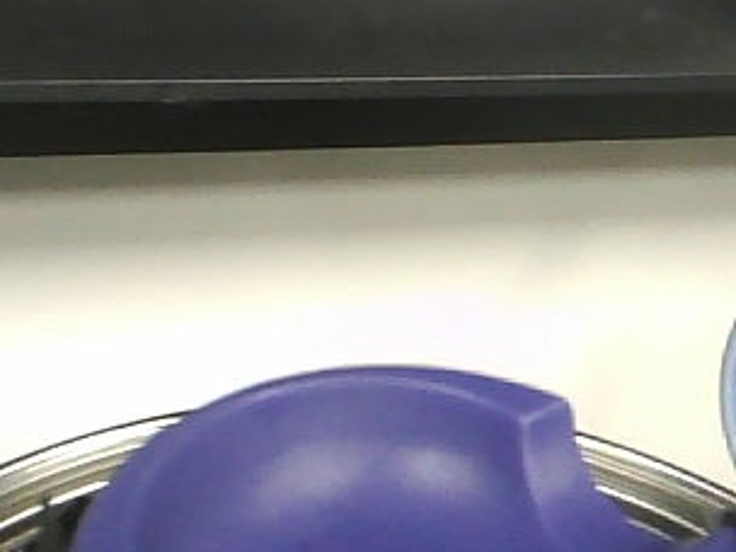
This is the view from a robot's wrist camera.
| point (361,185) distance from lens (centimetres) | 45 |
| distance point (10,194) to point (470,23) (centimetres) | 17 |
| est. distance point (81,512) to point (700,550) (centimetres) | 5 |
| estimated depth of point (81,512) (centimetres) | 11 |
